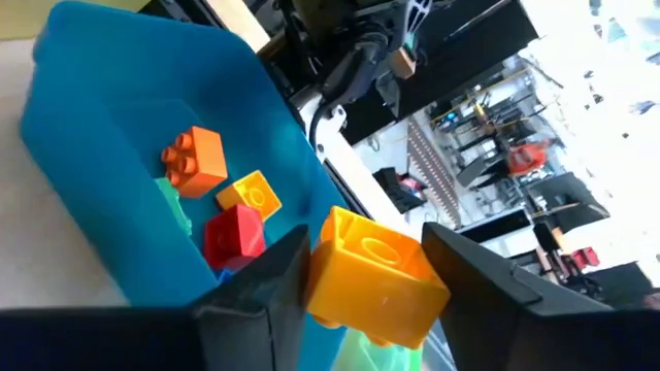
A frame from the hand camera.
Operator: What's the camera's distance to the yellow-orange block? (Unit: centimeters)
Robot: I'd estimate 8.3 cm.
